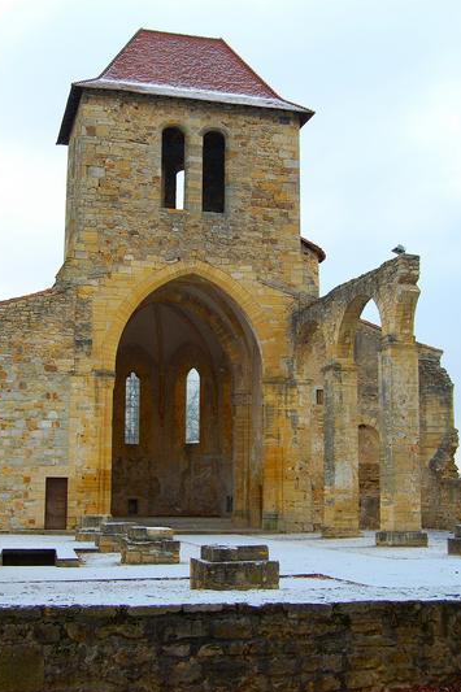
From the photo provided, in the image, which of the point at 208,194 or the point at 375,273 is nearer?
the point at 375,273

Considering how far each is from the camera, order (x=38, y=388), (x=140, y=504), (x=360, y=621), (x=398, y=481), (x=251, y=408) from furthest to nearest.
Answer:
(x=140, y=504) → (x=251, y=408) → (x=38, y=388) → (x=398, y=481) → (x=360, y=621)

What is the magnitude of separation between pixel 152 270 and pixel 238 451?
5.03m

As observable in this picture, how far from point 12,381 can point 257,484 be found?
6.27 metres

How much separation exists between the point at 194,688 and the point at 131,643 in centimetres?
48

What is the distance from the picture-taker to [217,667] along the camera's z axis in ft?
19.0

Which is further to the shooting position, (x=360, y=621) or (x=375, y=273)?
(x=375, y=273)

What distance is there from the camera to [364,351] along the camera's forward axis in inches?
885

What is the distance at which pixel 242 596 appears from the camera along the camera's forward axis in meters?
6.33

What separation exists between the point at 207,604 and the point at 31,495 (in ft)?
43.2

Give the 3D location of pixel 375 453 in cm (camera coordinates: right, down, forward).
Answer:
(356, 264, 2286)

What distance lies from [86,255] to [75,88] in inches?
147

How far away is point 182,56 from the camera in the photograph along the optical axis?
2276cm

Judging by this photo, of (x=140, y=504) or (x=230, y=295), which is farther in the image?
(x=140, y=504)

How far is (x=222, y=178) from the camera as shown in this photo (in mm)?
23046

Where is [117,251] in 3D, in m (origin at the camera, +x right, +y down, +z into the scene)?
(-2.40, -2.02, 19.77)

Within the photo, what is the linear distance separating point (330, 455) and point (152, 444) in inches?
410

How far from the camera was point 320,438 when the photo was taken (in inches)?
848

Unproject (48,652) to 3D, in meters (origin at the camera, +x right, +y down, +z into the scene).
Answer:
(-1.08, 1.82, 5.52)

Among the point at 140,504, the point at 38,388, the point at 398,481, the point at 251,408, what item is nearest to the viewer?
the point at 398,481

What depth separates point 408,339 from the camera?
16.2 meters

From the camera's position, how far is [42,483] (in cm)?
1848

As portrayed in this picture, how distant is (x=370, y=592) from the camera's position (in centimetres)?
671
